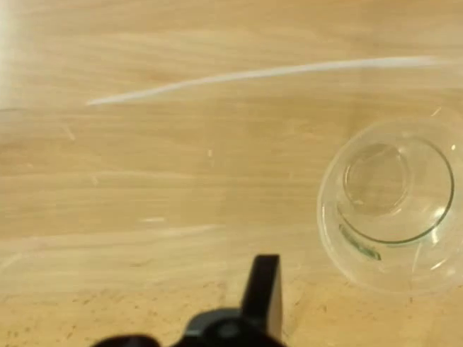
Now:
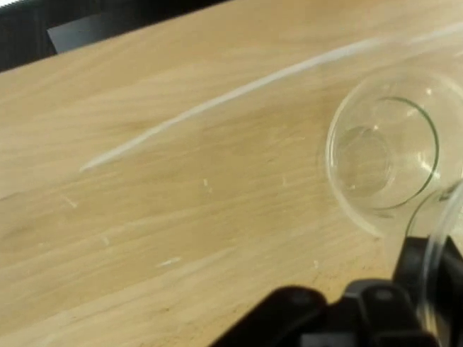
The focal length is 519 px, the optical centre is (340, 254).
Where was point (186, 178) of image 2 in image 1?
[191, 143]
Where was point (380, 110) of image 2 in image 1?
[412, 133]
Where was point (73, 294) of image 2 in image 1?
[49, 223]
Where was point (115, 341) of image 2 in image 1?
[78, 280]
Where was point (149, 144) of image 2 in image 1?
[163, 98]
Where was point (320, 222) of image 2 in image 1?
[314, 227]
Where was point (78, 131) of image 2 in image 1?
[96, 63]
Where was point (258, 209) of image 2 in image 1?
[254, 196]
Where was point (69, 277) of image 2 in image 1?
[49, 206]
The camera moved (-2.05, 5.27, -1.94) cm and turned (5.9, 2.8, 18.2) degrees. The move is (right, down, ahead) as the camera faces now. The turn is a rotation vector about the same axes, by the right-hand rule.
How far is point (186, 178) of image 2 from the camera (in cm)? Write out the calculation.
Match in image 1: (191, 143)
Lens distortion: small
Without the rotation = (191, 143) rotated by (-5.9, -2.8, -18.2) degrees = (146, 252)
Disparity in y = 252 - 178 = 74 px
Pixels from centre = 252 - 254 = -2 px
Depth = (focal length · move down - pixels from centre · move ahead) / disparity = (519 · 5.27 - (-2) · (-1.94)) / 74 = (2735.13 - 3.88) / 74 = 2731.25 / 74 = 36.9 cm
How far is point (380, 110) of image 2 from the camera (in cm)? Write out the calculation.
Match in image 1: (412, 133)
Lens distortion: small
Without the rotation = (412, 133) rotated by (-5.9, -2.8, -18.2) degrees = (354, 176)
Disparity in y = 176 - 110 = 66 px
Pixels from centre = 176 - 254 = -78 px
Depth = (focal length · move down - pixels from centre · move ahead) / disparity = (519 · 5.27 - (-78) · (-1.94)) / 66 = (2735.13 - 151.32) / 66 = 2583.81 / 66 = 39.1 cm
